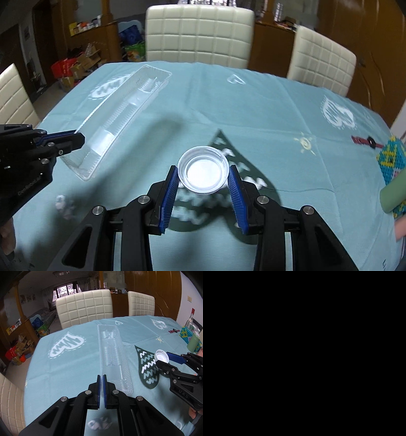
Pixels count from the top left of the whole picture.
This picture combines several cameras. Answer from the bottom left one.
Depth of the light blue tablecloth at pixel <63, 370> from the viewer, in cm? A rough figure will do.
22

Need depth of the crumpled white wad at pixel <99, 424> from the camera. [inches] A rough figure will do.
5

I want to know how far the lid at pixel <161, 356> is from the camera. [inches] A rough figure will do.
6

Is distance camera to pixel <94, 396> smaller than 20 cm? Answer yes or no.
yes

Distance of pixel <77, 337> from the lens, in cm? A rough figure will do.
32

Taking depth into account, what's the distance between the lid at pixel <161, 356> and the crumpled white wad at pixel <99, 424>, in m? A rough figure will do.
0.21

